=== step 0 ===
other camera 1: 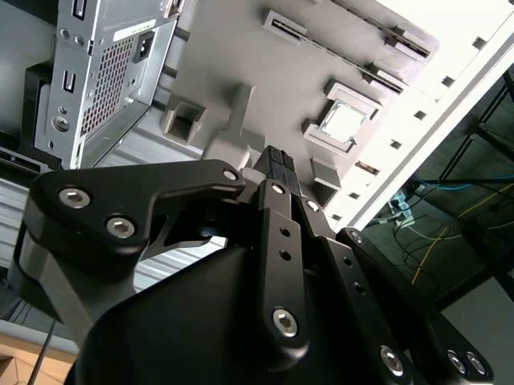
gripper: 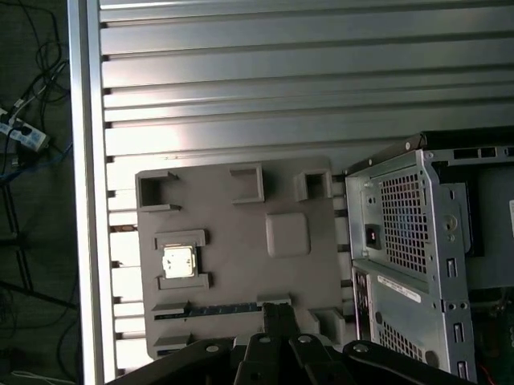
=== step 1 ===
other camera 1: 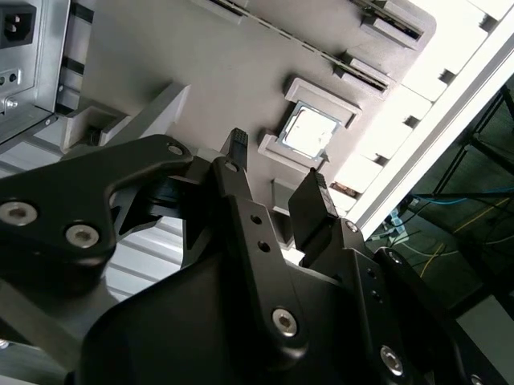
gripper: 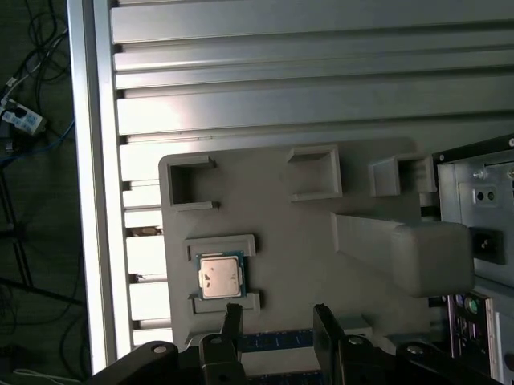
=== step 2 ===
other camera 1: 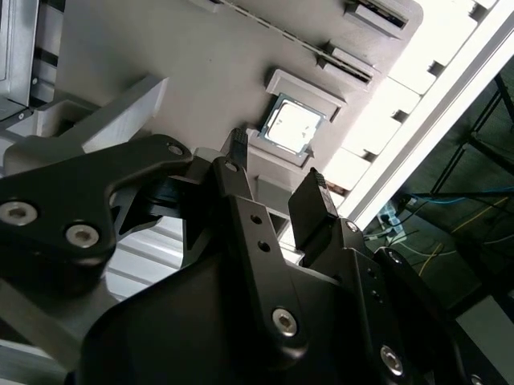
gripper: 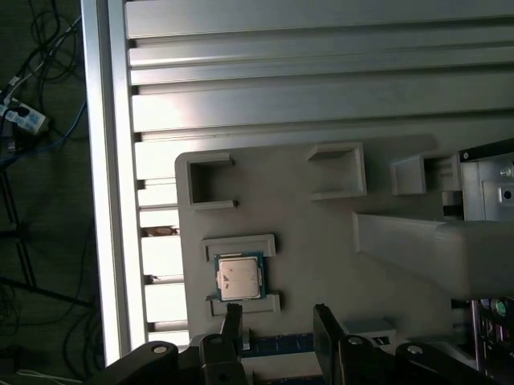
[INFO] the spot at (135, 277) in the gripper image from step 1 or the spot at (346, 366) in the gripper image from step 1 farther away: spot at (135, 277) in the gripper image from step 1
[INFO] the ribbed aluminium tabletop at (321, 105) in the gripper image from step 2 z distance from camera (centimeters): 26.7
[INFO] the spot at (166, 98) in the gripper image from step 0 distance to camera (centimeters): 36.6
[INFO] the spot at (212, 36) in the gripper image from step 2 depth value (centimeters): 26.6
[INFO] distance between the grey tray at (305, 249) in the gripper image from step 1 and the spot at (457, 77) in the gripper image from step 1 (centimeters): 20.3
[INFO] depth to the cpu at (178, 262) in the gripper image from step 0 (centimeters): 33.7
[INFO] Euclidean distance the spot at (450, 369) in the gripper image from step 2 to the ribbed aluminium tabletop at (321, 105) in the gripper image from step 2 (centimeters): 21.8
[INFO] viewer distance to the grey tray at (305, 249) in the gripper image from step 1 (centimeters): 26.6
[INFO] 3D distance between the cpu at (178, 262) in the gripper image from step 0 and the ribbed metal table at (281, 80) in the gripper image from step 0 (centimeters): 23.6
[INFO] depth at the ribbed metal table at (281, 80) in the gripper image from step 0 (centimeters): 36.9
